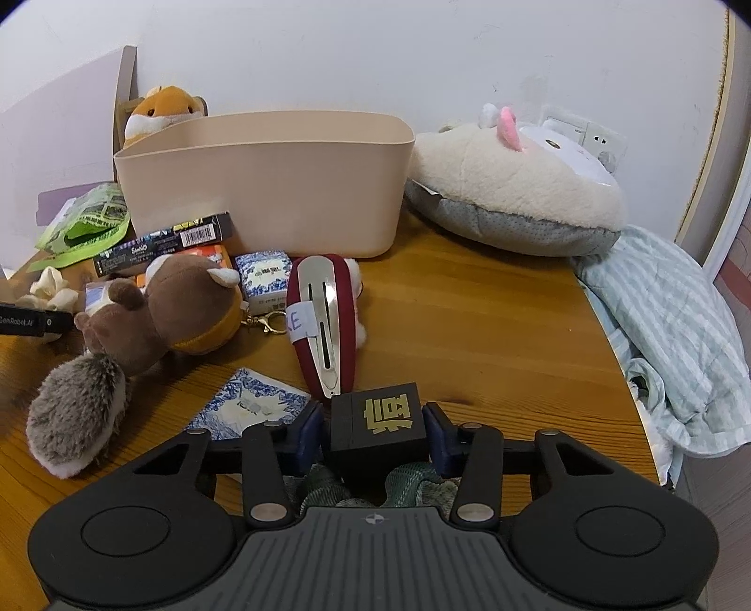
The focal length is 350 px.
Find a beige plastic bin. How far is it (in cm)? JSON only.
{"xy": [303, 181], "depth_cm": 26.2}
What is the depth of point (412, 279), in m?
0.319
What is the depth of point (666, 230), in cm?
53.9
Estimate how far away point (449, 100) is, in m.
0.481
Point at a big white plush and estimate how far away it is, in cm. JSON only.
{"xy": [525, 189], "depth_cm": 28.4}
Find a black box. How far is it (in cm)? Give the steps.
Location: (376, 427)
Edge pixels: (330, 444), (424, 429)
Apparent size = √((424 − 330)² + (444 − 429)²) = 95 px
Actual size ≈ 3.5 cm
Distance from the camera = focal length × actual size ÷ apparent size = 350 × 3.5 ÷ 95 = 12.9 cm
